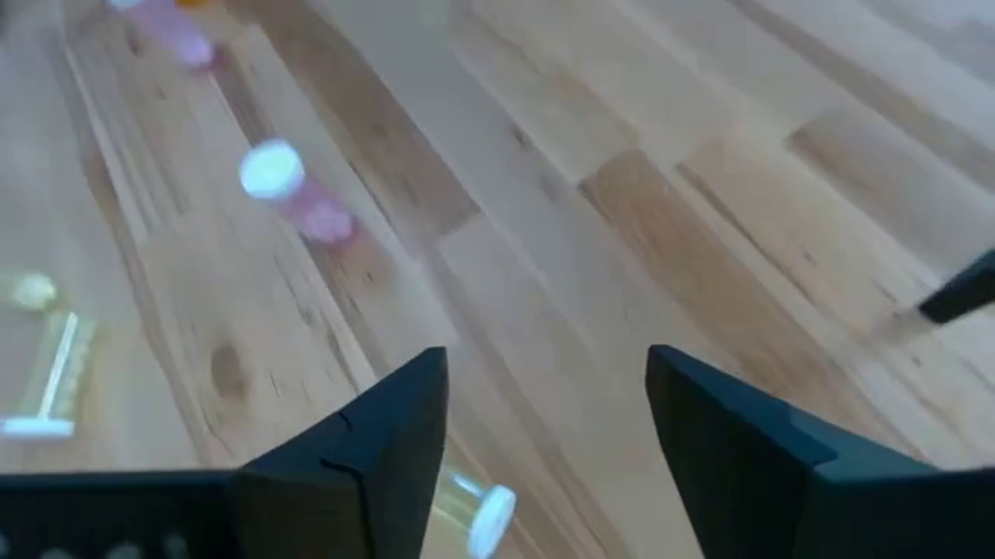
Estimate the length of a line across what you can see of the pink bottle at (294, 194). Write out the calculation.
Actual size ~ 6.3 cm
Edges: (250, 150), (341, 241)
Size in the image = sqrt((341 - 250)**2 + (241 - 150)**2) = 129 px
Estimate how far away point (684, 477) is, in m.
0.088
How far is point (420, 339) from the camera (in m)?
0.243
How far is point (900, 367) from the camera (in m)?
0.201
